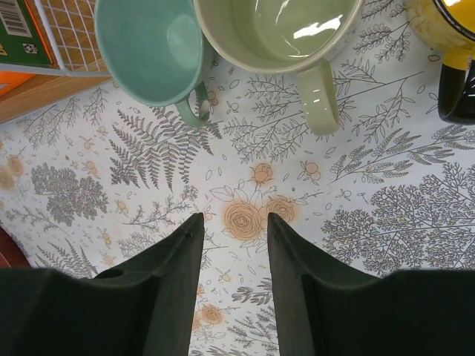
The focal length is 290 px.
Query: Which of the yellow mug or the black handle leaves more empty space between itself and the top of the image?
Result: the black handle
Query: Put a dot at the midpoint of the teal cup and the yellow mug: is the yellow mug to the dot's right or left?
Result: right
Query: If the two vertical halves of the frame changed places, would the black handle be found to the left of the centre line?
Result: yes
Query: Is it wrong to say the teal cup isn't to the right of the black handle?
Result: no
Query: Suppose the picture is rotated 360 degrees. Which side of the gripper would the yellow mug then be on, right or left?
Result: right
